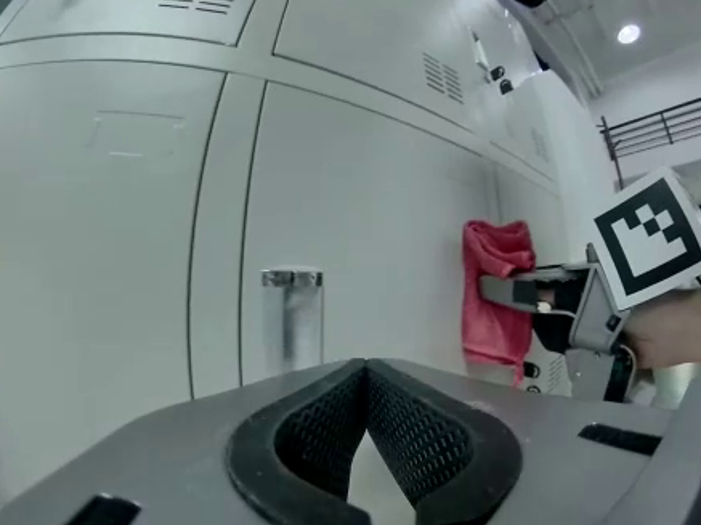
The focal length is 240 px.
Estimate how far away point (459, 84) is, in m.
0.289
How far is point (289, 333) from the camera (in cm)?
15.3
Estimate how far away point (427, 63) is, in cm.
26.2
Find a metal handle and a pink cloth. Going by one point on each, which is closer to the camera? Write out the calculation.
Metal handle: pixel (294, 304), depth ~ 15.7 cm
Pink cloth: pixel (498, 334), depth ~ 21.5 cm
Comparison: 15.7 < 21.5
Answer: metal handle
